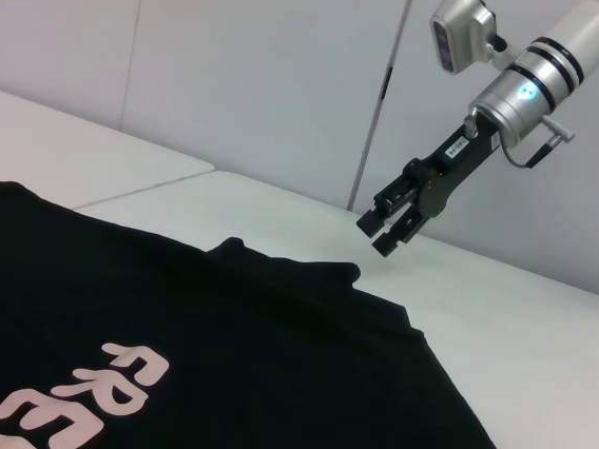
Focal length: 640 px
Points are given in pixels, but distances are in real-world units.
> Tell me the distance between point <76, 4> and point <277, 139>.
34.2 cm.
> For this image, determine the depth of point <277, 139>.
85.3 cm.
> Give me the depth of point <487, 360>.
52.5 cm.
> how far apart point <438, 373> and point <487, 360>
8.2 cm.
